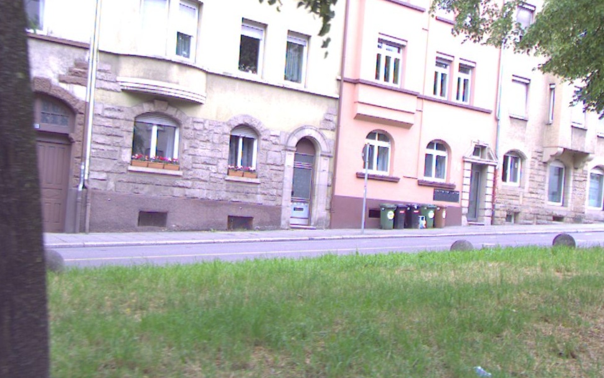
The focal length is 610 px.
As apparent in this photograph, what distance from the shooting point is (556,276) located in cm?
861

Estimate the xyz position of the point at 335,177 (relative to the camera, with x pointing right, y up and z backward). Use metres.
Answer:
(1.22, 0.40, -22.81)

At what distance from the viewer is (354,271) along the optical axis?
812 centimetres

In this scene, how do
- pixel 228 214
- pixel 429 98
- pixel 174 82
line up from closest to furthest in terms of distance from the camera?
1. pixel 174 82
2. pixel 228 214
3. pixel 429 98

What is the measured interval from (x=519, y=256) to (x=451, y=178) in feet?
51.9

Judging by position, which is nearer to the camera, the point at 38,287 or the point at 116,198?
the point at 38,287

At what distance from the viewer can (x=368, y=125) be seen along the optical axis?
24.0 m

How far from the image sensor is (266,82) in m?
21.0

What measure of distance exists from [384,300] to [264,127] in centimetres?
1525

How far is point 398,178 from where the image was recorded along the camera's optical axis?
24.6 meters

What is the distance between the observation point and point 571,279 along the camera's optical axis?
8539 millimetres

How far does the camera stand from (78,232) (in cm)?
1591

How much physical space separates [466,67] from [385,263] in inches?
798

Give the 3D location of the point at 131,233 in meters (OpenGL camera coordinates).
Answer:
(-4.67, -1.16, -16.39)

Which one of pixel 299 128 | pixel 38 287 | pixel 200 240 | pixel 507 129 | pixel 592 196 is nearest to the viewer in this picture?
pixel 38 287

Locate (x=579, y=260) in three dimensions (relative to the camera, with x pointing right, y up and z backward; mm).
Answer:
(4734, -1181, -10883)

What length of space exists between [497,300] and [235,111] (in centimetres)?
1497

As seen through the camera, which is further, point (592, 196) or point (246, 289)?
point (592, 196)

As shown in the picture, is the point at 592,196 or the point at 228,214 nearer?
the point at 228,214

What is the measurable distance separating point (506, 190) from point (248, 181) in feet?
44.3

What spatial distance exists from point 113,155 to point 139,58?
2867 millimetres

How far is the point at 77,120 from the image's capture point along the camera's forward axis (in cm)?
1724

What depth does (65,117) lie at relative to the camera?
17203mm
